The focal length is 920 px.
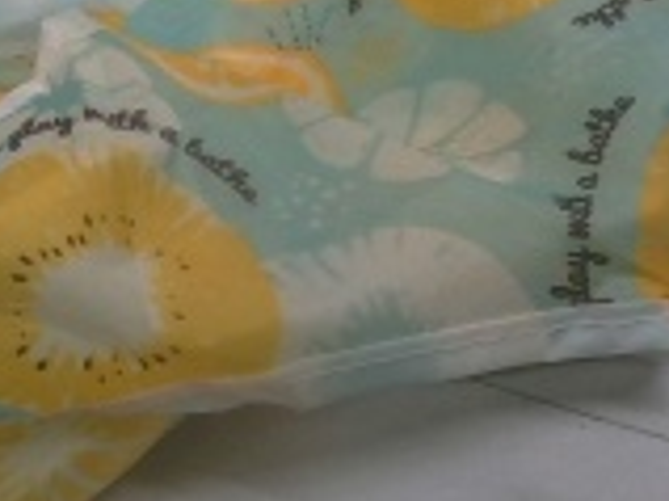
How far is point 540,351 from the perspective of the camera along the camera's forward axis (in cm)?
13.1

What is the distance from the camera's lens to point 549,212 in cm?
13.7

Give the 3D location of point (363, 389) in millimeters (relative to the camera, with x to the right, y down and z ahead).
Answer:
(4, 19, 128)

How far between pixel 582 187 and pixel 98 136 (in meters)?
0.071

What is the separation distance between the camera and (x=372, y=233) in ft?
0.436

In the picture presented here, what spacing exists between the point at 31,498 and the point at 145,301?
37 millimetres

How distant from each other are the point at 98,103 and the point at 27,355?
0.130 ft

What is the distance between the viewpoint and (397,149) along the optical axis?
148mm

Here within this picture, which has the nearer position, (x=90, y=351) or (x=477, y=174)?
(x=90, y=351)

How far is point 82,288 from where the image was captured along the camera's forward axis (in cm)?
11.7

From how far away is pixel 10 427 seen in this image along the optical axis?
0.425ft

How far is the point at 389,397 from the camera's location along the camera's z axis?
0.492 ft

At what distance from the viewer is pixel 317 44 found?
187 millimetres

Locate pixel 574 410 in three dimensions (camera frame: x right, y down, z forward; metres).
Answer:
(0.036, 0.024, 0.146)

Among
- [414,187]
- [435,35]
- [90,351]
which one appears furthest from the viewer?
[435,35]

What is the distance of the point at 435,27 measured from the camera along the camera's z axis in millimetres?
176

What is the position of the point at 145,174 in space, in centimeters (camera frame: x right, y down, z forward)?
(-2.7, -1.1, 12.6)

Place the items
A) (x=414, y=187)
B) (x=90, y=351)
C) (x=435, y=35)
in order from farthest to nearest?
(x=435, y=35) → (x=414, y=187) → (x=90, y=351)

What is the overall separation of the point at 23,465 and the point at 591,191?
9.2 cm

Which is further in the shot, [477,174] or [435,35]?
[435,35]

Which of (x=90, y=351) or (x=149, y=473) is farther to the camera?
(x=149, y=473)

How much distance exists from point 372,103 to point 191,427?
68 millimetres
